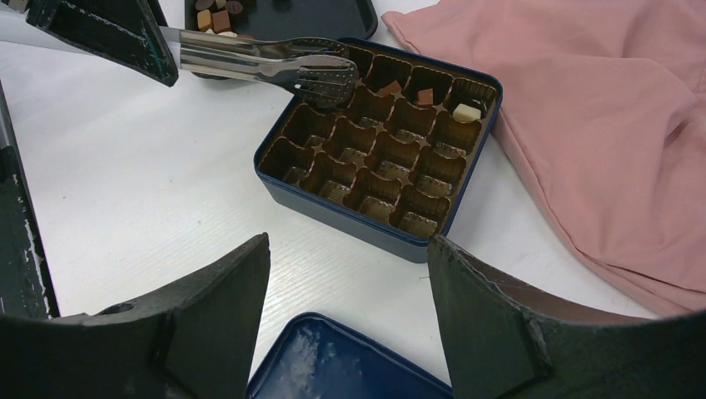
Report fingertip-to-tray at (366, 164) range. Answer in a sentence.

Measured at the fingertips, my distance to the tray at (366, 164) is 19.4cm.

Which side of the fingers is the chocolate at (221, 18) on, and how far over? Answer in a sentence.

Compared with the fingertips, the chocolate at (221, 18) sits off to the side by 16.9cm to the left.

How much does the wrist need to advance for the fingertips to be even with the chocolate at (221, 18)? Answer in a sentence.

The along-axis distance from the fingertips to the chocolate at (221, 18) works out to 40.2cm.

